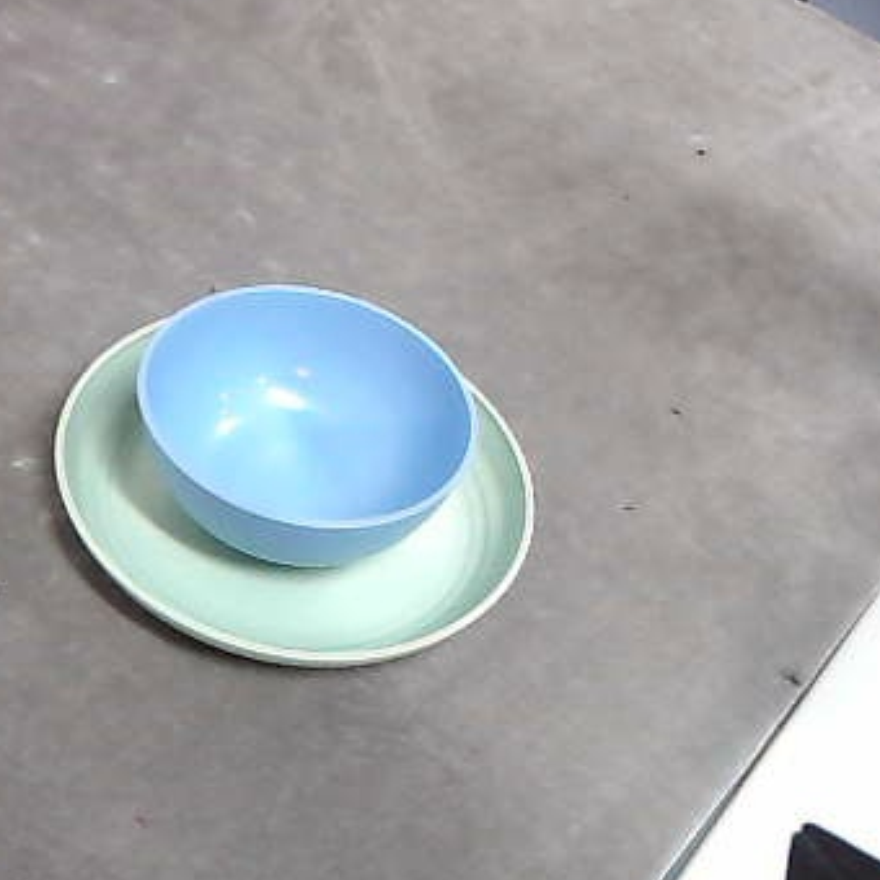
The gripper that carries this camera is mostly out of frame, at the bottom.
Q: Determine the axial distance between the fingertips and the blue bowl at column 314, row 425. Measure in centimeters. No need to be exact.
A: About 41 cm
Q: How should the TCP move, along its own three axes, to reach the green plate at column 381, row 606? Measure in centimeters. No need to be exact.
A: Right by 1 cm; down by 10 cm; forward by 33 cm
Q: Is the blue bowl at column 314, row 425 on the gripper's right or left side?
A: Left
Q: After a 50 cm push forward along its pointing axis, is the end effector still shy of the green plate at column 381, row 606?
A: No
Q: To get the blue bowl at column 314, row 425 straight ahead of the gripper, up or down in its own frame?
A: Down
